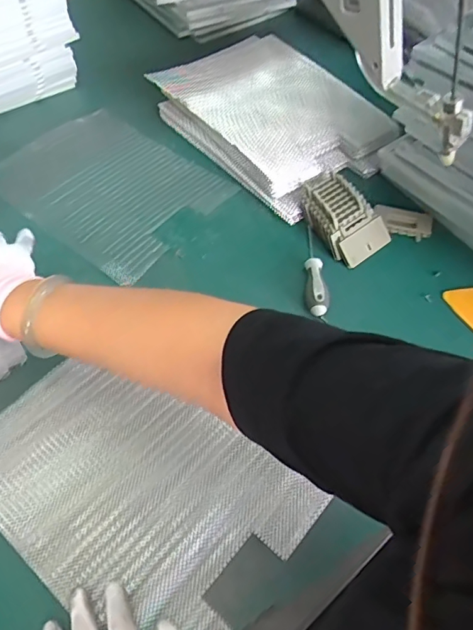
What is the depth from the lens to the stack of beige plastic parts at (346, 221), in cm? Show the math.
Edge pixels: (313, 179), (371, 256)
Real size across the view ≈ 14.0 cm
Size in pixels = √((371 − 313)² + (256 − 179)²) = 96 px
Focal length ≈ 500 px
Depth = focal length × real size / size in pixels = 500 × 14.0 / 96 = 72.9 cm
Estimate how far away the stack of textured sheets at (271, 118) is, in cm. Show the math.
Edge pixels: (144, 74), (299, 203)
Real size across the view ≈ 33.4 cm
Size in pixels = √((299 − 144)² + (203 − 74)²) = 202 px
Depth = focal length × real size / size in pixels = 500 × 33.4 / 202 = 82.7 cm
